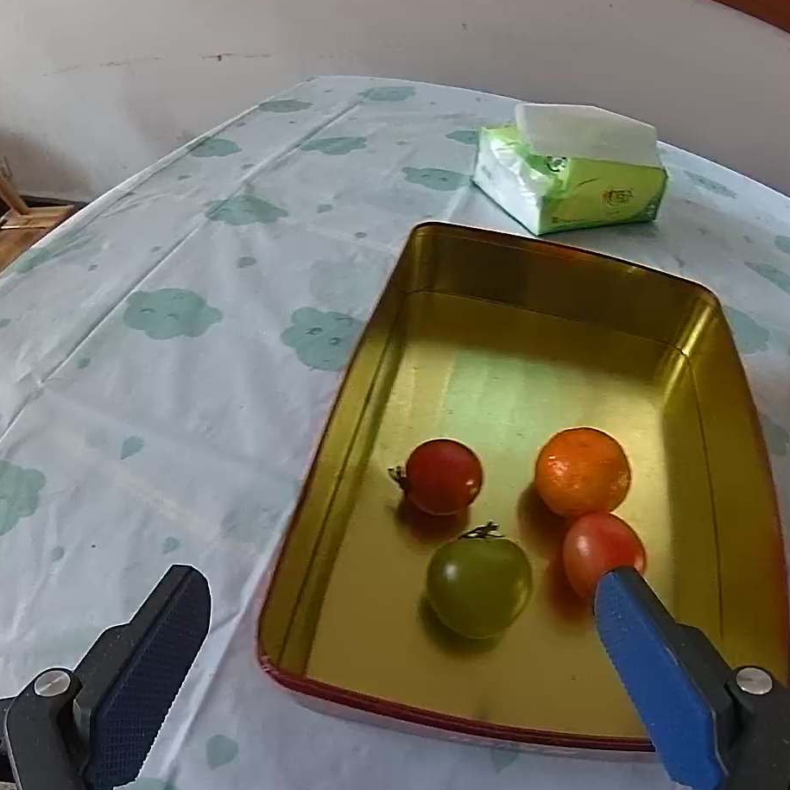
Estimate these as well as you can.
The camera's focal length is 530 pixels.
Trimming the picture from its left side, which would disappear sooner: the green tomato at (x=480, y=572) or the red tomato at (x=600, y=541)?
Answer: the green tomato
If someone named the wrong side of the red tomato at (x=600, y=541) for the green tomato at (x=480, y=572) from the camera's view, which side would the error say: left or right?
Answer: right
